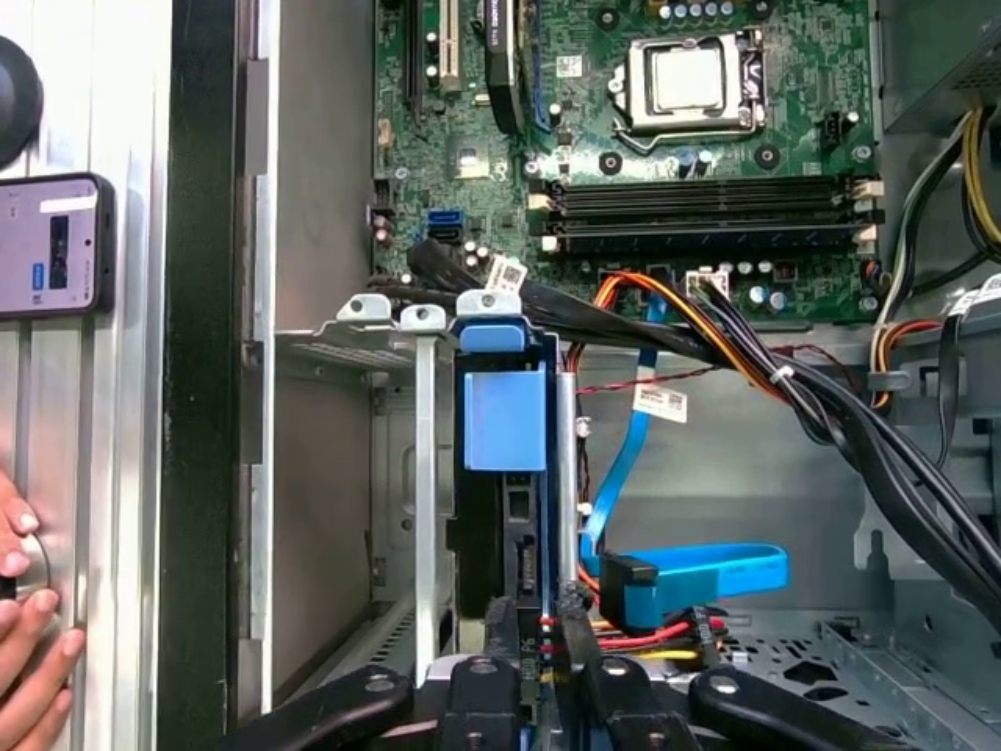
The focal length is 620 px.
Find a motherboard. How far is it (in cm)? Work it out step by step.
Position in the image: (585, 140)
Edges: (376, 163), (876, 163)
Span in pixels = 876 − 376 = 500 px
Physical span ≈ 24.3 cm
Distance = focal length × physical span ÷ span in pixels = 620 × 24.3 ÷ 500 = 30.1 cm
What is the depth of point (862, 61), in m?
0.295
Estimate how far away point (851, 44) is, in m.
0.296
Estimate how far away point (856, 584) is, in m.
0.299
